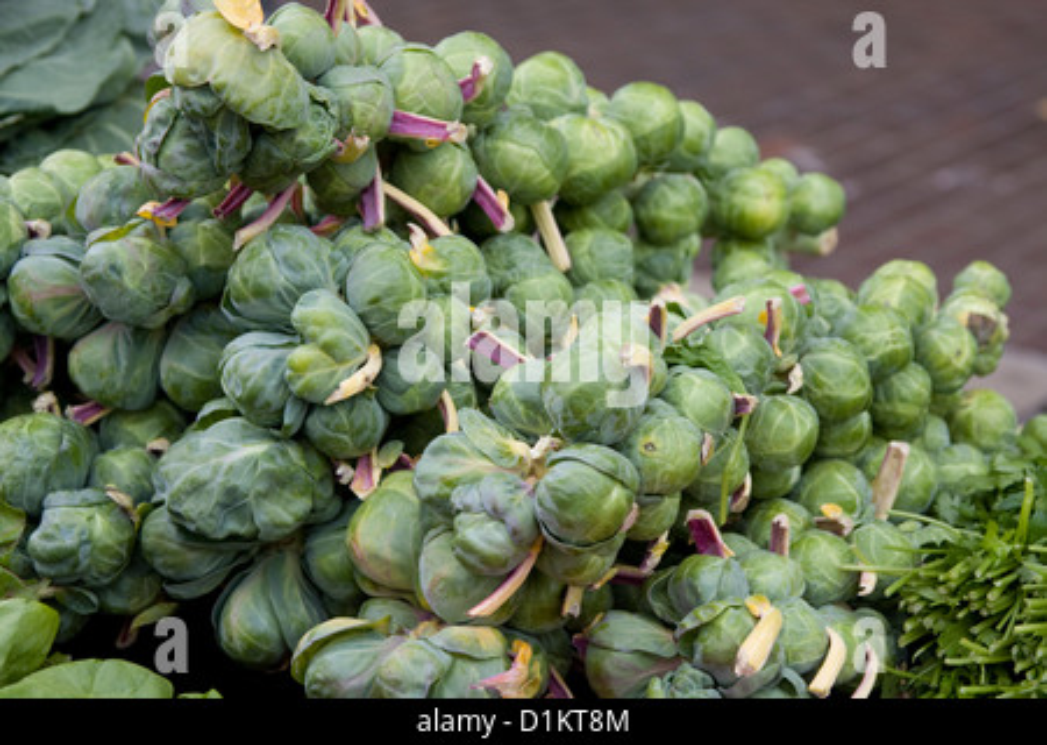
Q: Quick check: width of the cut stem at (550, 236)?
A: I'd say 0.007 m.
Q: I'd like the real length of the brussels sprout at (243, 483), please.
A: Maybe 0.061 m.
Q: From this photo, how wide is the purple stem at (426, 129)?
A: My estimate is 0.008 m.
